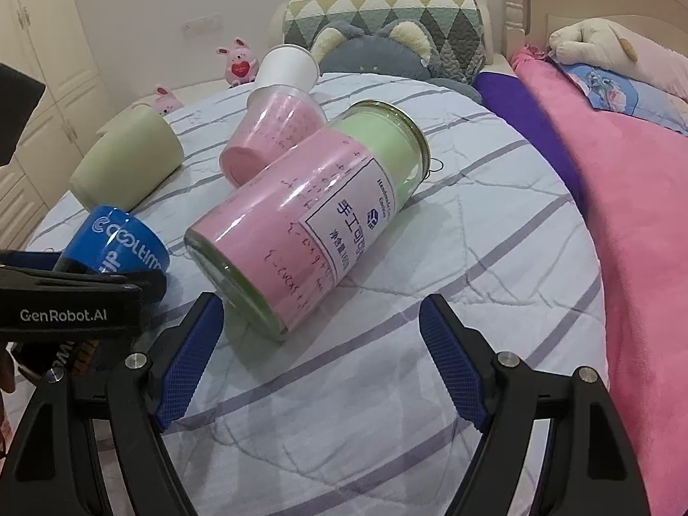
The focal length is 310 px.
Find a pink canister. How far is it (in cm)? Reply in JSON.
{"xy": [281, 241], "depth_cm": 11.5}
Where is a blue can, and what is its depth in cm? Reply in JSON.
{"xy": [113, 241], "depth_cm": 13.8}
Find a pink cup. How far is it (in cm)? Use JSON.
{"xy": [281, 116], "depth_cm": 20.3}
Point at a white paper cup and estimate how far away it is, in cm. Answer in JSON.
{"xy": [290, 65], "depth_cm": 29.6}
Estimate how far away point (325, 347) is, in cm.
13.5
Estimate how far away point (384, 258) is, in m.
0.166
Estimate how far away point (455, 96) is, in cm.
30.5
